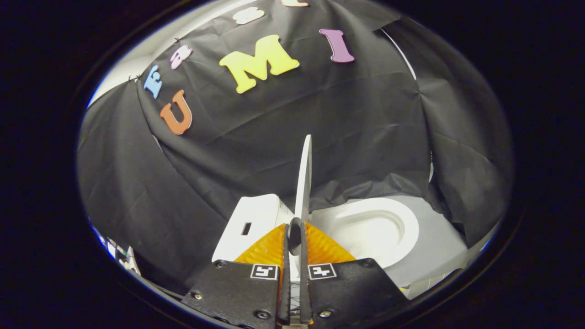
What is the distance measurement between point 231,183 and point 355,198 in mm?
1111

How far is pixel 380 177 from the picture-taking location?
106.6cm

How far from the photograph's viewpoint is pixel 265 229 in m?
0.405

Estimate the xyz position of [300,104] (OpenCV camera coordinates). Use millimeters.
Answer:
(22, -421, 807)

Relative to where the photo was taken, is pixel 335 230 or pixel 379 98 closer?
pixel 335 230

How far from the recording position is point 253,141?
0.945 m

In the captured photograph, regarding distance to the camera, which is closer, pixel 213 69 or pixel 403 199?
pixel 213 69

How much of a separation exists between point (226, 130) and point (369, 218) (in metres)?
0.995

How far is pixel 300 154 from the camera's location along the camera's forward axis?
102.3cm

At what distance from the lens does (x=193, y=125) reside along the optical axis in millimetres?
816

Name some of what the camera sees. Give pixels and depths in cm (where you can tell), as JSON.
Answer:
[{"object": "white toilet lid", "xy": [305, 178]}, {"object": "open toilet bowl", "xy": [370, 228]}, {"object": "white tank", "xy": [249, 224], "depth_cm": 44.2}, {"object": "black cloth wall", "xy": [365, 119], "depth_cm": 85.5}]

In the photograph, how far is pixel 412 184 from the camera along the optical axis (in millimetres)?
864

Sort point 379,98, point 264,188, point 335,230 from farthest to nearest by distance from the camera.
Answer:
point 264,188 > point 379,98 > point 335,230

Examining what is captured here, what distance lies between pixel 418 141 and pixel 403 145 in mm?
128

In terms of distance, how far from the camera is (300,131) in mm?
916

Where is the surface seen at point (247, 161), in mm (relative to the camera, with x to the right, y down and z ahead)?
(-363, -46, 1035)

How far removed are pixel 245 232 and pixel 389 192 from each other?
1092mm

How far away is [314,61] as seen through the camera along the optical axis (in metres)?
0.626
